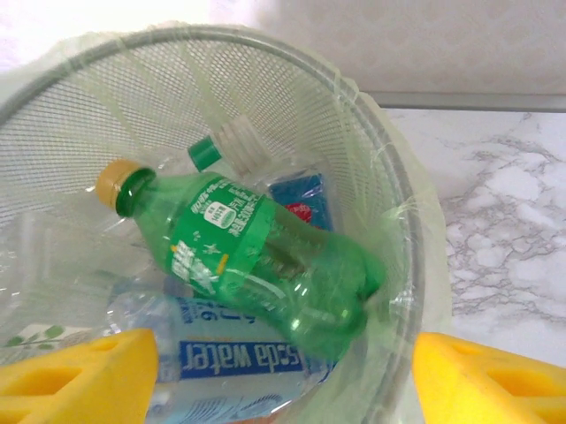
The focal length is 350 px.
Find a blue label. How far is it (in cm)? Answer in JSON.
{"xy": [205, 359], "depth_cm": 15.0}
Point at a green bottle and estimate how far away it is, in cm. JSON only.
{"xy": [244, 252], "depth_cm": 16.1}
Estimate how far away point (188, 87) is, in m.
0.23
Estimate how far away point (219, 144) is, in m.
0.23
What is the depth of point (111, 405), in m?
0.07
